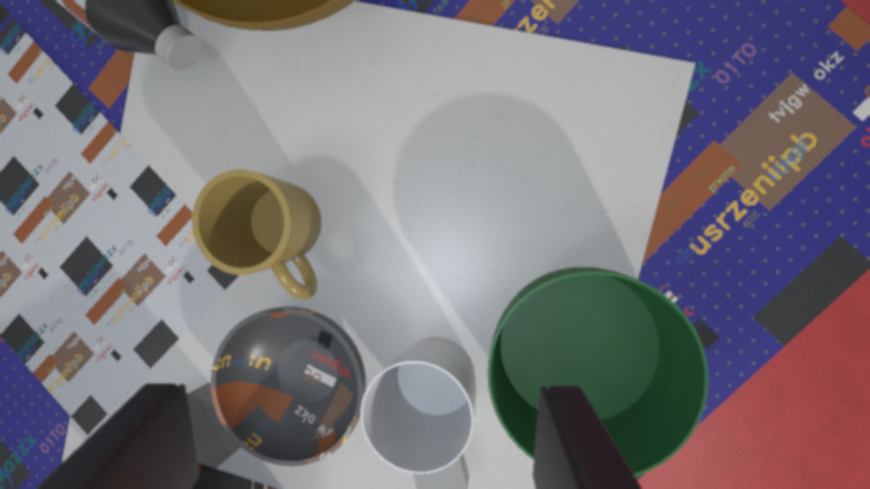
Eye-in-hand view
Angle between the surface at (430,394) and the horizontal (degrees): 0°
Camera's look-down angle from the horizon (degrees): 81°
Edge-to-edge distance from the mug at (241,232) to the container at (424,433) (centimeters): 7.4 centimetres
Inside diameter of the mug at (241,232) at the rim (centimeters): 6.2 centimetres
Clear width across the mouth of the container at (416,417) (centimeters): 6.7 centimetres
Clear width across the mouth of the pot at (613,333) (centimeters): 12.3 centimetres
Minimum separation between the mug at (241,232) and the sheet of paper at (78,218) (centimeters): 2.0 centimetres
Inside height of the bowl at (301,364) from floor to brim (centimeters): 4.0 centimetres
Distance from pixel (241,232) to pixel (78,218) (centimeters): 16.1 centimetres
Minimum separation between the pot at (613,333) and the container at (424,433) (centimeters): 1.1 centimetres
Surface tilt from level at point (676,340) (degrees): 86°
